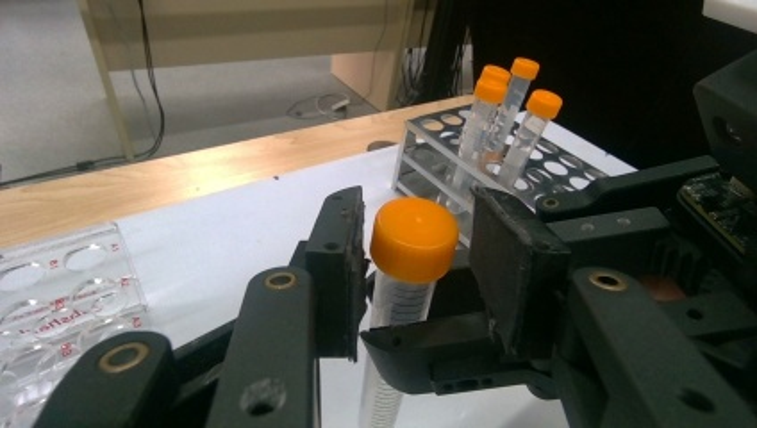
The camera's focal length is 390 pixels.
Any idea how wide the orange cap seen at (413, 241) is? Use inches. 0.8
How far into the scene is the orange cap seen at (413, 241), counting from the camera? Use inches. 3.6
